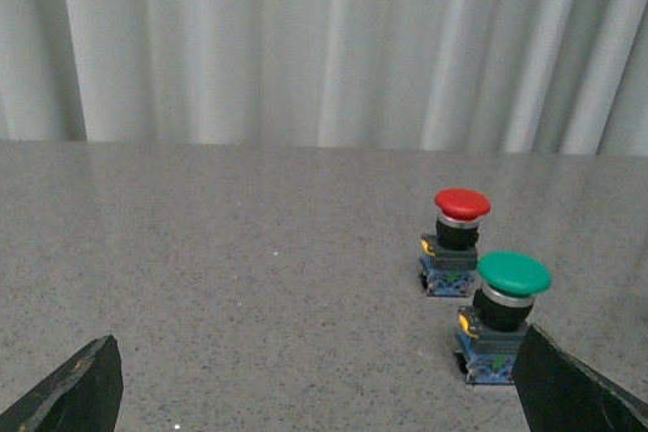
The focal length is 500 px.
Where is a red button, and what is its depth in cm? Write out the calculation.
Location: (460, 204)
Edge pixels: (437, 204), (489, 204)
Size in pixels = 489 - 437 = 52 px
Real size: about 3.6 cm
Depth = focal length * real size / size in pixels = 500 * 3.6 / 52 = 34.6 cm
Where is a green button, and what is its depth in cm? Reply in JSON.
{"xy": [513, 273], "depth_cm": 27.4}
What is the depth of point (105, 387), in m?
0.090
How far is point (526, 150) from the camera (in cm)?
68.4
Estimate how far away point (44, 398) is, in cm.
7.7
